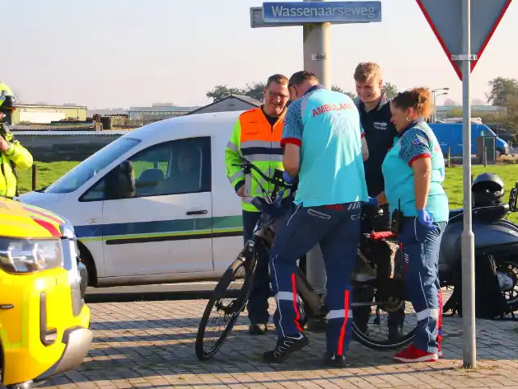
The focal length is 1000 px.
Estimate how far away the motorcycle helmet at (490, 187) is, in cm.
884.4
